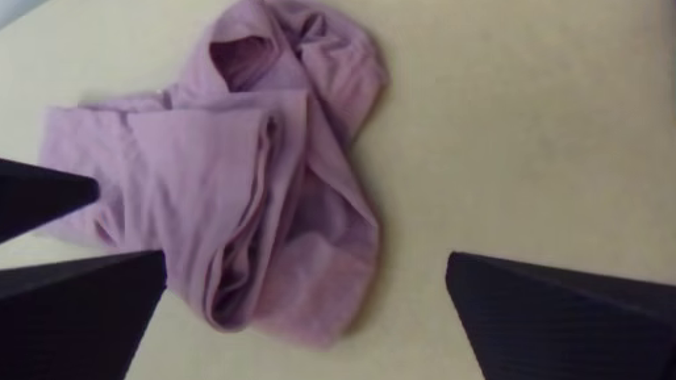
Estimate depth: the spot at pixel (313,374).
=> It's 9.7 inches away.
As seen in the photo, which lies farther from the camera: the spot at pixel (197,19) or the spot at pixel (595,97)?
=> The spot at pixel (197,19) is the more distant one.
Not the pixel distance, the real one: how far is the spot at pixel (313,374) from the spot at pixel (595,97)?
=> They're about 8.4 inches apart.
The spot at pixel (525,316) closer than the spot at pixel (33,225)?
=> Yes
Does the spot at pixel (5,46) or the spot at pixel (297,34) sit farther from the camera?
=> I think the spot at pixel (5,46).
